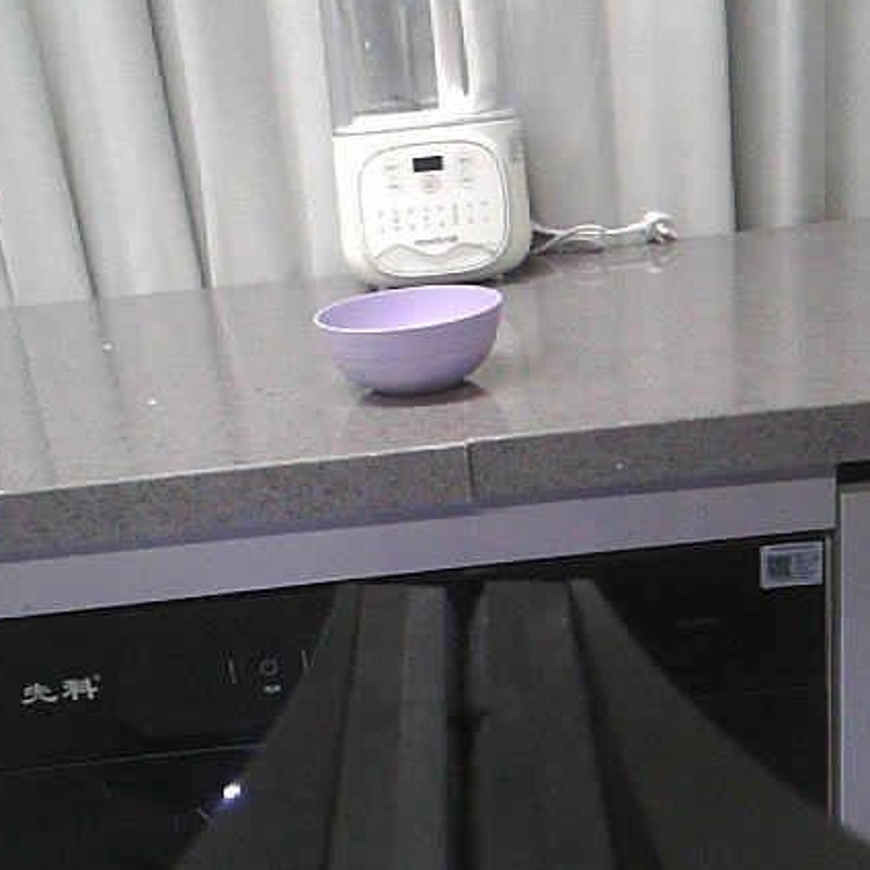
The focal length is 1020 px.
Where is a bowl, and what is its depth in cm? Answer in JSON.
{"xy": [411, 339], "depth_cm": 65.7}
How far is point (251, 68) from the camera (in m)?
1.170
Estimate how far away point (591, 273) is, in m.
1.059
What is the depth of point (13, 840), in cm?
69.0
